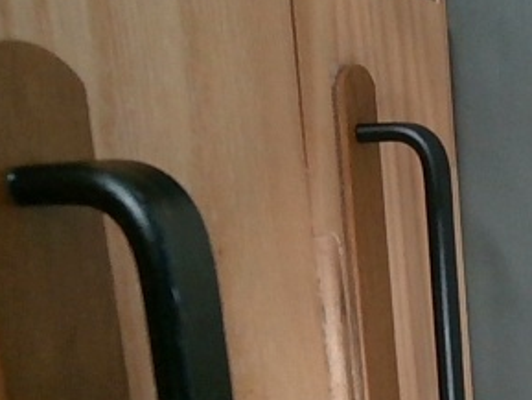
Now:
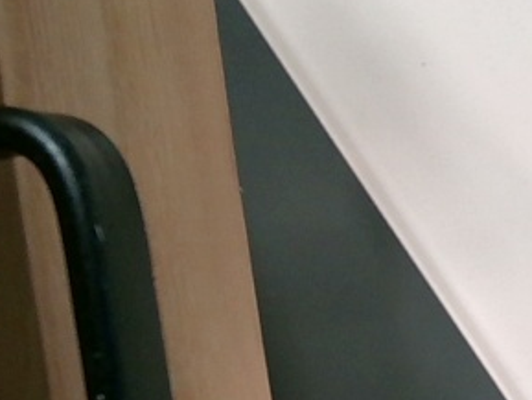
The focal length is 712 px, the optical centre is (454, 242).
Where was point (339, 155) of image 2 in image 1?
out of view
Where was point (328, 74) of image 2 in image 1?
out of view
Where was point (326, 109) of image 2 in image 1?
out of view
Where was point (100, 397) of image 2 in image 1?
on the gripper
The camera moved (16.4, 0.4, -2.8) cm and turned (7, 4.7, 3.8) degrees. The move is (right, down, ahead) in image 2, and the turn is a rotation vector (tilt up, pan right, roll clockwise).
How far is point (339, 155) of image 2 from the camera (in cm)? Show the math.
Same point in image 1: out of view, so can't triangulate
Depth by eye: about 38.3 cm
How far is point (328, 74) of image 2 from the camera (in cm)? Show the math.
Same point in image 1: out of view, so can't triangulate
Depth by eye: about 37.9 cm
